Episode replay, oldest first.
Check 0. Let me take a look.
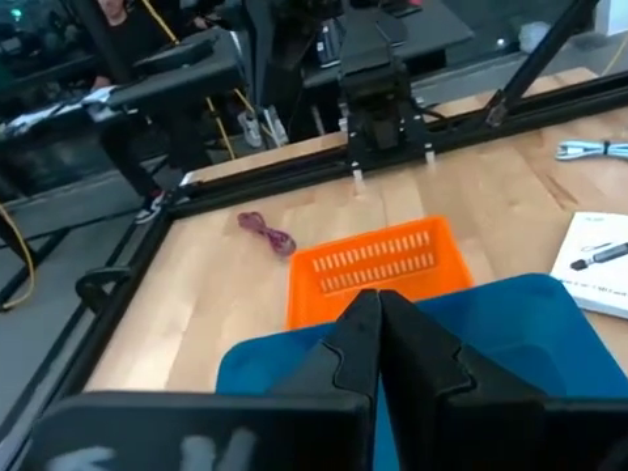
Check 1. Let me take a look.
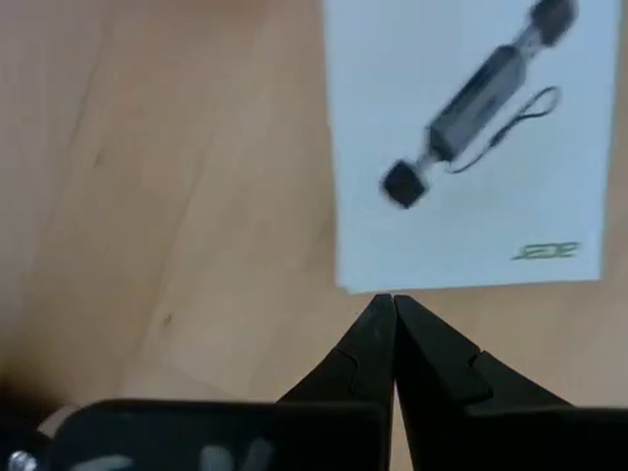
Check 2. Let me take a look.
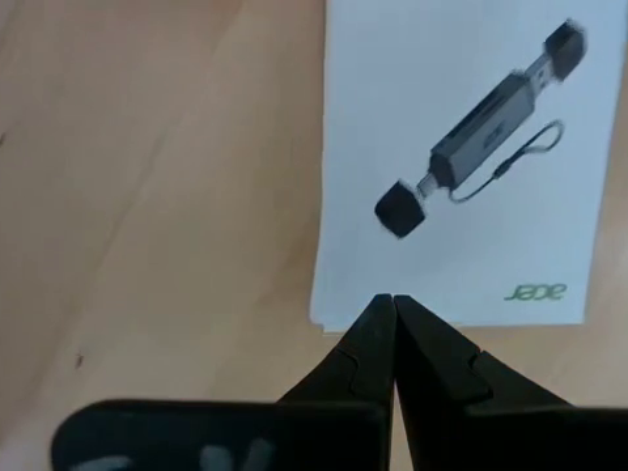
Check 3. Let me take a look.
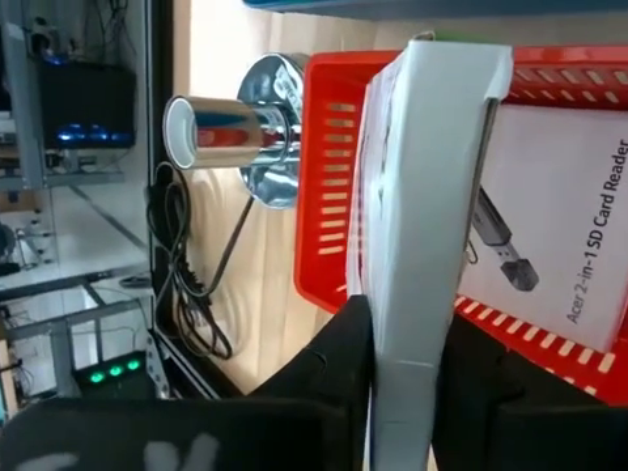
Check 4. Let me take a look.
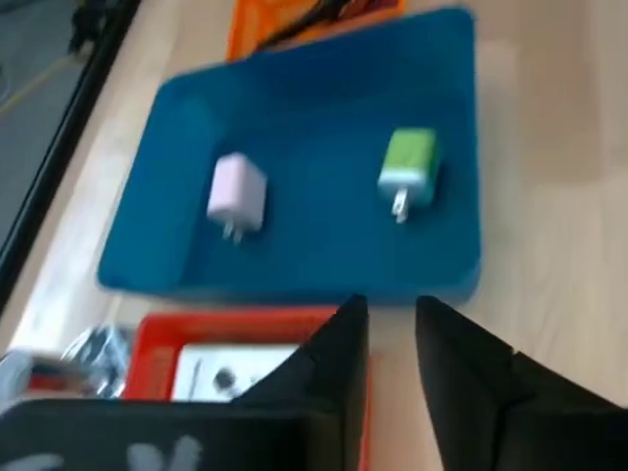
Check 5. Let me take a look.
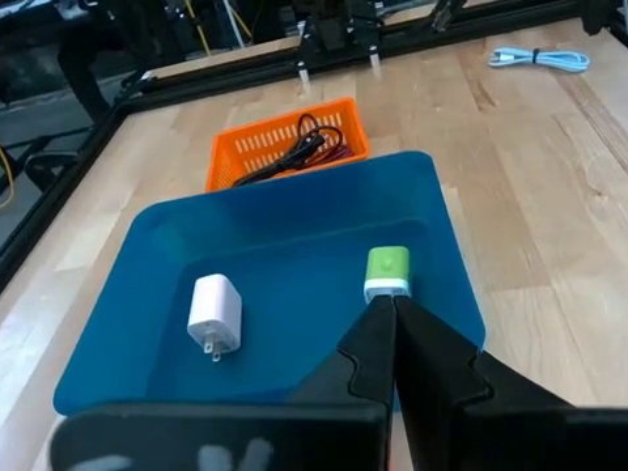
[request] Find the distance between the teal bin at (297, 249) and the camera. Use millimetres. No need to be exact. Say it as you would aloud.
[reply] three hundred eighty-seven millimetres
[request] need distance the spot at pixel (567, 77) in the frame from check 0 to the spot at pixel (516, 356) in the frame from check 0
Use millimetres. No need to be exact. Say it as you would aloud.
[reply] five hundred fifty-seven millimetres
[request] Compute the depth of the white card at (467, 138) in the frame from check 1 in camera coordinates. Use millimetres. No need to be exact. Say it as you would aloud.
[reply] one hundred thirty-one millimetres
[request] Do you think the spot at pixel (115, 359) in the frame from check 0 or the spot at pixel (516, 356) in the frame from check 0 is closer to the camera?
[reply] the spot at pixel (516, 356) in the frame from check 0
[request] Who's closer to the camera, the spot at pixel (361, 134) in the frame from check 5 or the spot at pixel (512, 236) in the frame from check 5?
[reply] the spot at pixel (512, 236) in the frame from check 5
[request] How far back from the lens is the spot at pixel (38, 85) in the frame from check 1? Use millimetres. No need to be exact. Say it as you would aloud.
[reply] one hundred fifty-seven millimetres
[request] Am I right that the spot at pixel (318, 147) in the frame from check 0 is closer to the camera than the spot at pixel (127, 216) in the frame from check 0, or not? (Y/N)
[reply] Y
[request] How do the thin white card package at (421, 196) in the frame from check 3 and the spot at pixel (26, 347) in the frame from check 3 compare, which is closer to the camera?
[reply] the thin white card package at (421, 196) in the frame from check 3
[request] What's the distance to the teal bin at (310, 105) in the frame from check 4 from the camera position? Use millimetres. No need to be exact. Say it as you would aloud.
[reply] three hundred fifty-seven millimetres
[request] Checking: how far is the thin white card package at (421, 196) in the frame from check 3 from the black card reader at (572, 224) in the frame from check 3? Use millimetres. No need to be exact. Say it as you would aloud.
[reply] one hundred sixteen millimetres
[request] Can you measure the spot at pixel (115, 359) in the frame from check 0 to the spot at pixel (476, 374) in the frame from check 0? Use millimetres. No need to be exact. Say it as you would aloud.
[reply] four hundred eighty-six millimetres
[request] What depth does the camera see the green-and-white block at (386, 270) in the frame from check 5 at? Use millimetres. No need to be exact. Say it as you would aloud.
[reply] two hundred ninety-nine millimetres
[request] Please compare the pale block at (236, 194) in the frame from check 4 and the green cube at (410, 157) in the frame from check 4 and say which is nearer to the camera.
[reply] the green cube
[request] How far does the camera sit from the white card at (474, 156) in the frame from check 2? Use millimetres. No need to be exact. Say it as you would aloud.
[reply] one hundred seventeen millimetres
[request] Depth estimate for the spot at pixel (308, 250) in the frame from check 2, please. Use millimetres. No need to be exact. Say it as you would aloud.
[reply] one hundred thirty-two millimetres
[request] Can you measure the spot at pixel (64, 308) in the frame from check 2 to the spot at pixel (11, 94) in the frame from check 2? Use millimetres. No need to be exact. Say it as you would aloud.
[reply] sixty-one millimetres
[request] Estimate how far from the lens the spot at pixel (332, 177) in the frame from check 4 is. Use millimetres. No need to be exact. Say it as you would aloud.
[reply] three hundred thirty millimetres
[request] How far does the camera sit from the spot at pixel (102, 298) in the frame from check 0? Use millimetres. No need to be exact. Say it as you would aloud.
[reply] five hundred seventy-three millimetres
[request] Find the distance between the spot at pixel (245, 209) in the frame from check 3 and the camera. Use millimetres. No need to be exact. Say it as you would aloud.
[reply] three hundred thirty-six millimetres
